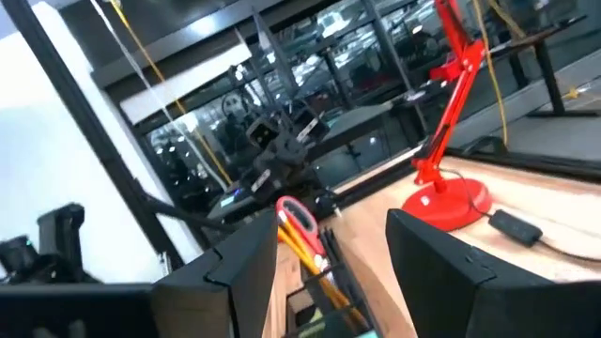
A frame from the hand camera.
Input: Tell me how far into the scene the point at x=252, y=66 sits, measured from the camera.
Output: 3.61 m
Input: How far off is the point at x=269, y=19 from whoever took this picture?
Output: 3.50 m
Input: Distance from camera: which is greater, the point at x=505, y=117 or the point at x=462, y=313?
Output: the point at x=505, y=117
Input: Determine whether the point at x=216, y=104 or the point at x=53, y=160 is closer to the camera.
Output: the point at x=53, y=160
